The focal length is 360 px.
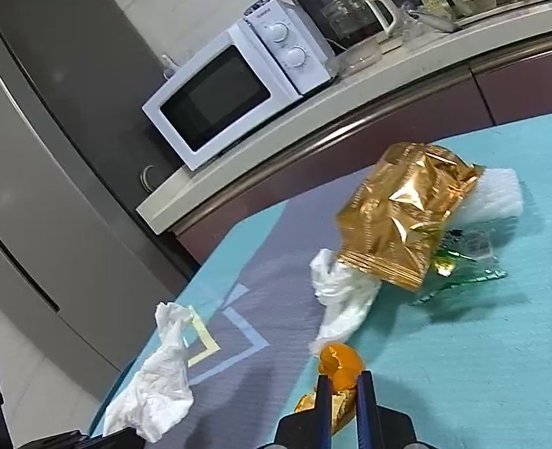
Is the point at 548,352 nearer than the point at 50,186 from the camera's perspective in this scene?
Yes

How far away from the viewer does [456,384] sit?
0.14m

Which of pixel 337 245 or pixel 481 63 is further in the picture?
pixel 481 63

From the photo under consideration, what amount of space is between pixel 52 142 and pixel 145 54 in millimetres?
583

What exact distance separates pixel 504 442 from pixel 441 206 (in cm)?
12.5

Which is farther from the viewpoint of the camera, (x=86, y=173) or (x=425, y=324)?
(x=86, y=173)

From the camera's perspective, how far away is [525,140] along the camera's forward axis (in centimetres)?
25.3

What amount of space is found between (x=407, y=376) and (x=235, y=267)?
0.989ft

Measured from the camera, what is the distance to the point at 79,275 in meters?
0.87

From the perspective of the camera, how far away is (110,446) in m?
0.17

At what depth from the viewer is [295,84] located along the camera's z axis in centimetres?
79.1

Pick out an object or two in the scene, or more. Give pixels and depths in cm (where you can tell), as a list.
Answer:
- gold foil snack bag [405, 216]: 18.3 cm
- green wrapper [461, 274]: 18.5 cm
- orange peel [339, 370]
- grey fridge [19, 157]

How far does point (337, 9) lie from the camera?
2.996 feet

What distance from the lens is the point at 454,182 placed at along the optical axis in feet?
0.62

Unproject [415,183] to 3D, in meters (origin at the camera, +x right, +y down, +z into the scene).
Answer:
(0.078, -0.026, 0.194)

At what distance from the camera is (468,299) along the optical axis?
17.1 centimetres

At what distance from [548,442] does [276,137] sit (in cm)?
62.9

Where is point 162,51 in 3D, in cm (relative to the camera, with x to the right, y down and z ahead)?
(-43.4, -64.6, 116.4)
